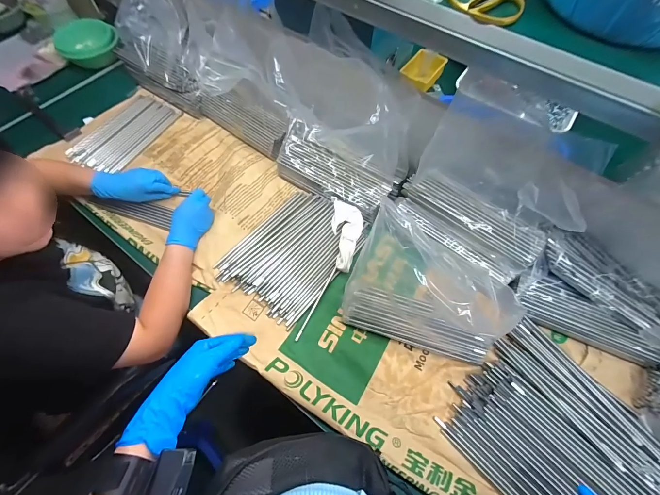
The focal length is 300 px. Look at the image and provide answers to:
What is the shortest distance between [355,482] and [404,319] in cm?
27.1

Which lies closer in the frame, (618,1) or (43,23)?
(618,1)

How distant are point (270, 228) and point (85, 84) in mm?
844

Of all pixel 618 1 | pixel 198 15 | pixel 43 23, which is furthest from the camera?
pixel 43 23

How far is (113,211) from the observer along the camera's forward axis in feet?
2.48

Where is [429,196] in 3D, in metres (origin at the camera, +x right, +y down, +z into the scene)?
(0.219, -0.113, 0.664)

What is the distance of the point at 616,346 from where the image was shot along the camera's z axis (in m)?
0.60

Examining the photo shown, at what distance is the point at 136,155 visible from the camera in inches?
32.78

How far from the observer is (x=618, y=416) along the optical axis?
526 mm

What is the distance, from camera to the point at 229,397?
124.0 cm

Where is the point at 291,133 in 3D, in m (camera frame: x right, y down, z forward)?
(-0.097, -0.288, 0.760)

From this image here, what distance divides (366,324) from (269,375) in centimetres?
21.5

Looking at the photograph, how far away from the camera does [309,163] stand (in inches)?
29.77

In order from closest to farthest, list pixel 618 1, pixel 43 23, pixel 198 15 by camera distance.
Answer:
pixel 618 1 < pixel 198 15 < pixel 43 23

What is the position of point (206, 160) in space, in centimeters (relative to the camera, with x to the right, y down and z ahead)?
(-34.0, -23.8, 82.6)

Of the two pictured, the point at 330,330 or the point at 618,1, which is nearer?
the point at 618,1

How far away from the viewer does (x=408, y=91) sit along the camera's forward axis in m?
0.53

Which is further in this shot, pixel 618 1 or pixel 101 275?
pixel 101 275

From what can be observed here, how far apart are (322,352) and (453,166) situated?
0.46 metres

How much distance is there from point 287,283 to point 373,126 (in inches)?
14.36

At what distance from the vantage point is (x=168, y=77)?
0.85 metres

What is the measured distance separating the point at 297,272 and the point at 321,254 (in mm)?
66

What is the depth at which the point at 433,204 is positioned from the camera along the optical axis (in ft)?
2.19
